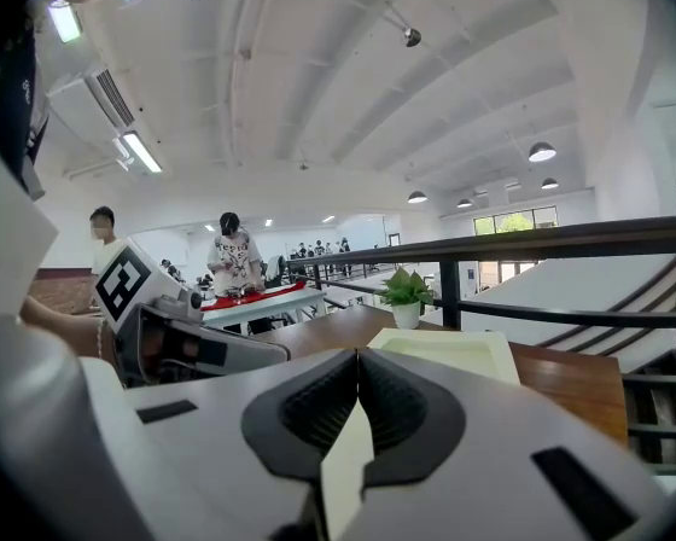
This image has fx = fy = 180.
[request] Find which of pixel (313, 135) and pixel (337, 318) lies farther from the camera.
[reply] Pixel (313, 135)
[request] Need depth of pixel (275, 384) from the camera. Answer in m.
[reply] 0.07 m
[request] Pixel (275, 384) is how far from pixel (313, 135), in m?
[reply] 4.23 m
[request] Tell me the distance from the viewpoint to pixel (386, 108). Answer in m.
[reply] 2.52 m
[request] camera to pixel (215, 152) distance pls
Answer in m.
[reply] 3.02 m
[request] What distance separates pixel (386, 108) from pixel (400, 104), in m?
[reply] 0.26 m
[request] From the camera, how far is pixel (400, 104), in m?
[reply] 2.36 m
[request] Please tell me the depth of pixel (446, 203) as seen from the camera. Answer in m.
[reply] 5.41 m
